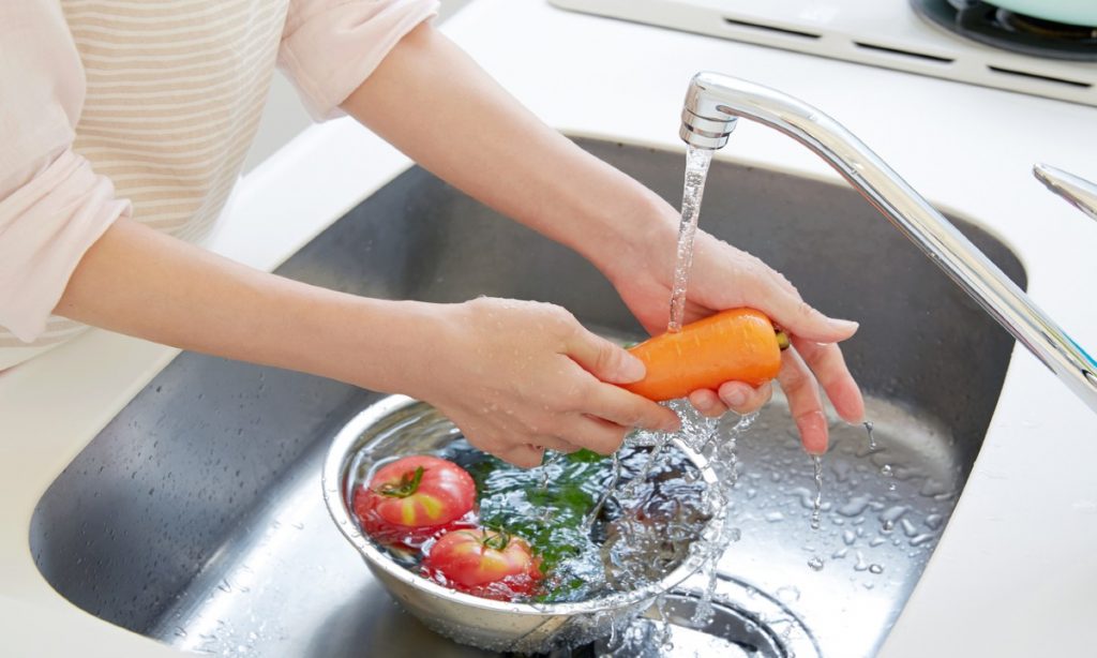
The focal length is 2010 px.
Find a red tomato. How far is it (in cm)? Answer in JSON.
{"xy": [415, 501], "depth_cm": 117.7}
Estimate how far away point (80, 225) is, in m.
1.020
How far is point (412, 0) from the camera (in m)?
1.230
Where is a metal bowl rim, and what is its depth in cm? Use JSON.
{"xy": [453, 596], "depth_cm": 109.4}
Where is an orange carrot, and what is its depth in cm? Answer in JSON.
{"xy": [710, 355], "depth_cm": 114.8}
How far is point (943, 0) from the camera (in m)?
1.574
